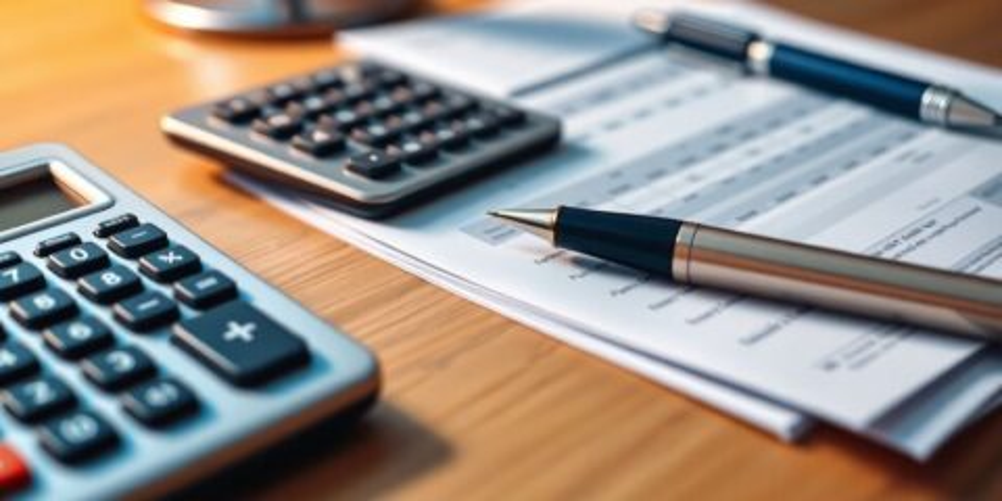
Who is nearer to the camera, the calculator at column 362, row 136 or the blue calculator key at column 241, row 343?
The blue calculator key.

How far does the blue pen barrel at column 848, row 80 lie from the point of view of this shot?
I'd estimate 557 millimetres.

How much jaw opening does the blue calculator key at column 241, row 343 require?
17 millimetres, roughly.

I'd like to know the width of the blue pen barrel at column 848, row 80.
That'd be about 10 millimetres.

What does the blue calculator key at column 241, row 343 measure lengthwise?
I'd guess 30 millimetres.

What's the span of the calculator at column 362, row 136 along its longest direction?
close to 110 millimetres

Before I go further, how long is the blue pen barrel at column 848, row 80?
47 millimetres.

